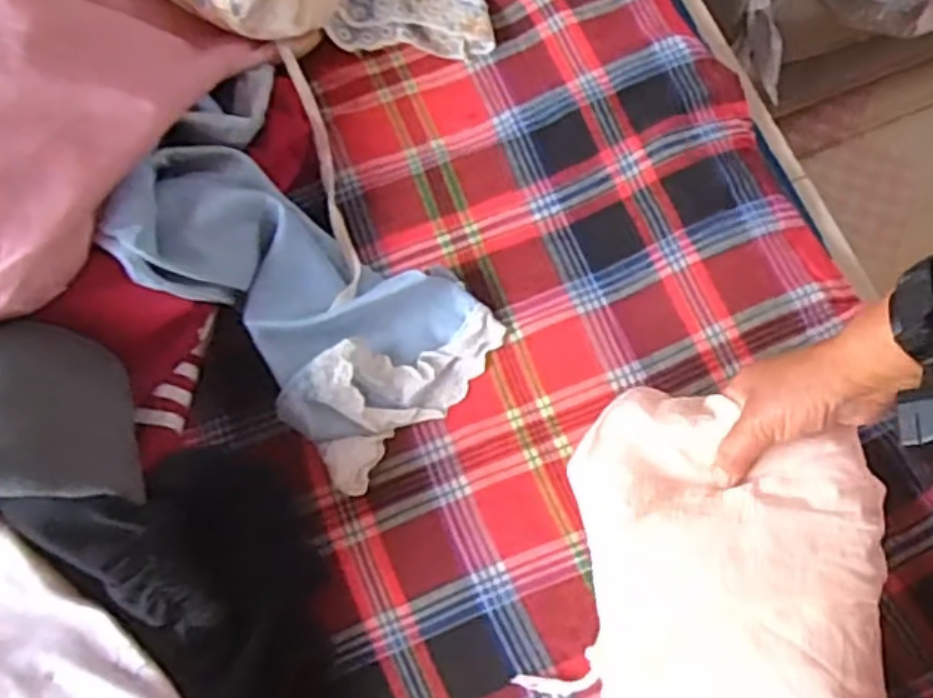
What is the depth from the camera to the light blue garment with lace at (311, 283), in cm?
60.2
